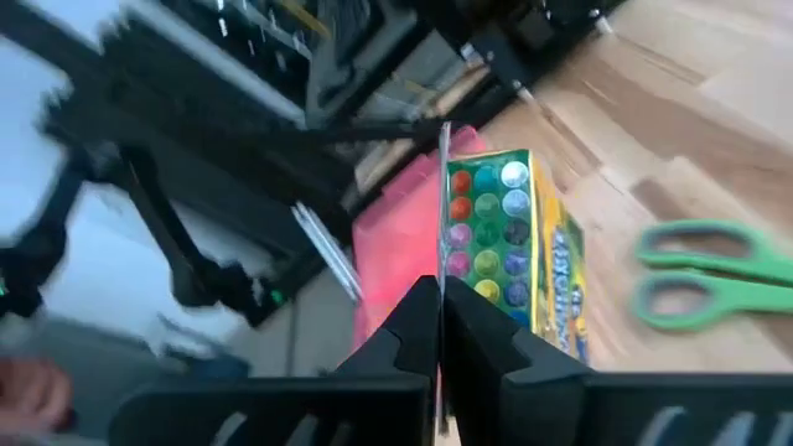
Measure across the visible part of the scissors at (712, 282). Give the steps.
Physical span ≈ 6.7 cm
Edges: (712, 219), (712, 322)
Apparent span = 322 - 219 = 103 px
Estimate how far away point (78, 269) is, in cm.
215.6
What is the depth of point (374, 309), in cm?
49.6
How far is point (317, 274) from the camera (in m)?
0.675
